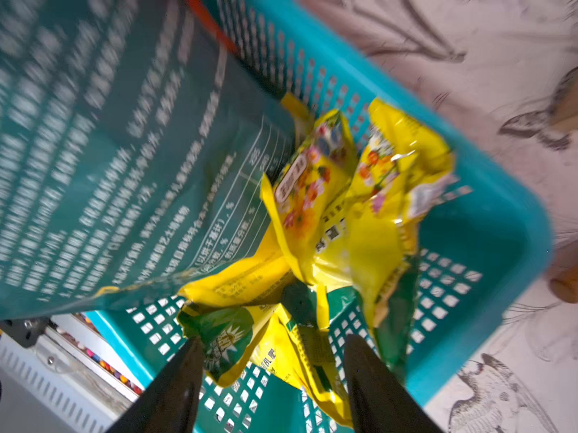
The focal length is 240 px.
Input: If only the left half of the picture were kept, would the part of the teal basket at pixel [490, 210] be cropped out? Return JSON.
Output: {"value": "yes"}
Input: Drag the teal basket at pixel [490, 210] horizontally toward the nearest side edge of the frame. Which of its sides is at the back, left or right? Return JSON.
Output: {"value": "left"}
